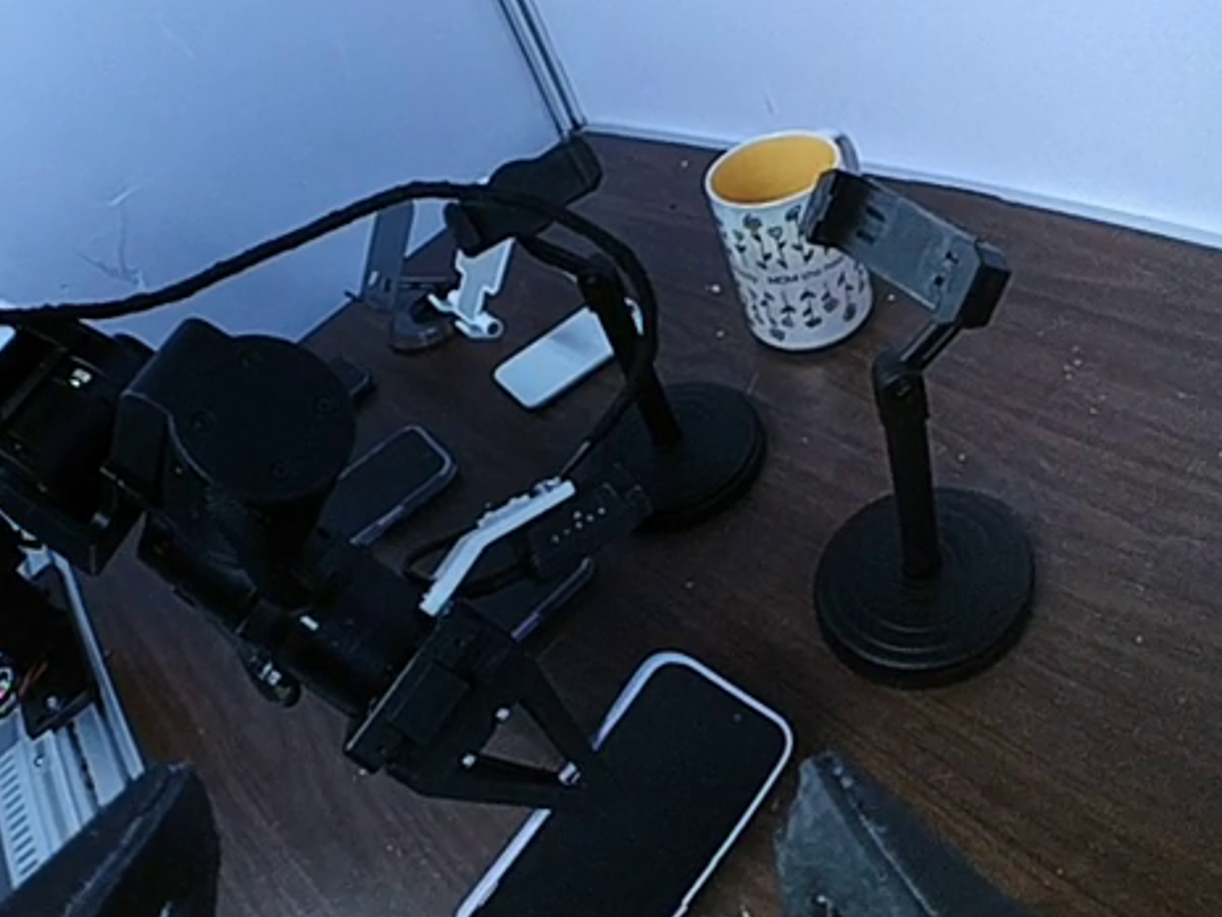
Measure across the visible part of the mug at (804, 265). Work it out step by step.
Physical span: about 14.0 cm
Opposite edges: (772, 135), (824, 345)
Span in pixels = sqrt((824 - 772)^2 + (345 - 135)^2) = 216 px
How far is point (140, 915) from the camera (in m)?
0.072
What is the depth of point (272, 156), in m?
0.873
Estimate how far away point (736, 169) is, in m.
0.555
